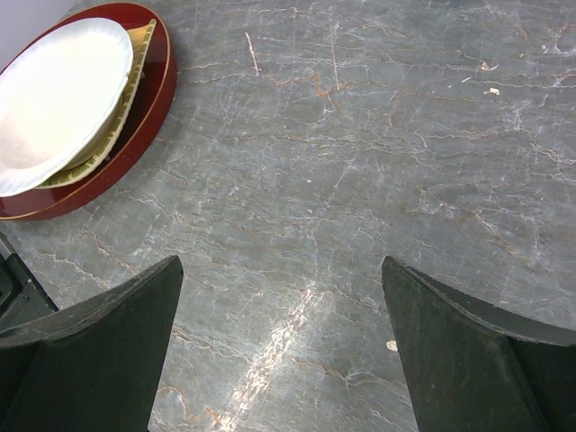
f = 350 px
Input: Tell me the distance between the camera and pixel (456,221).
1. 0.237 metres
2. 0.163 metres
3. 0.346 metres
4. 0.112 metres
Output: 1
Input: Tell me the distance between the camera and pixel (525,29).
1. 0.595 metres
2. 0.405 metres
3. 0.276 metres
Output: 3
Input: Tell me the distance between the camera and pixel (201,263).
1. 0.288 metres
2. 0.878 metres
3. 0.503 metres
4. 1.531 metres
Output: 1
Input: Tell me the distance between the camera and pixel (102,418).
1. 0.057 metres
2. 0.084 metres
Output: 2
Input: Tell me the distance between the camera and pixel (179,109).
1. 0.530 metres
2. 0.369 metres
Output: 2
